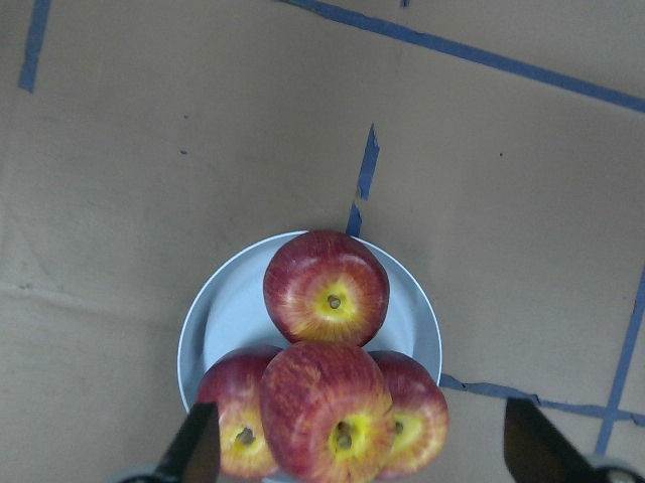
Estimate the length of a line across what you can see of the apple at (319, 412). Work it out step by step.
Real span ≈ 6.3 cm
Endpoints: (261, 412), (391, 412)
Apparent span = 391 − 261 = 130 px
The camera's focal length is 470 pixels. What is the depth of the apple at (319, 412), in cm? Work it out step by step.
Depth = focal length × real span ÷ apparent span = 470 × 6.3 ÷ 130 = 22.8 cm
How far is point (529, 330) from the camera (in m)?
0.357
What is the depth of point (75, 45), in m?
0.307
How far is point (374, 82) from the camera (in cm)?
32.9
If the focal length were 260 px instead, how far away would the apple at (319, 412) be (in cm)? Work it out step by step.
Depth = focal length × real span ÷ apparent span = 260 × 6.3 ÷ 130 = 12.6 cm
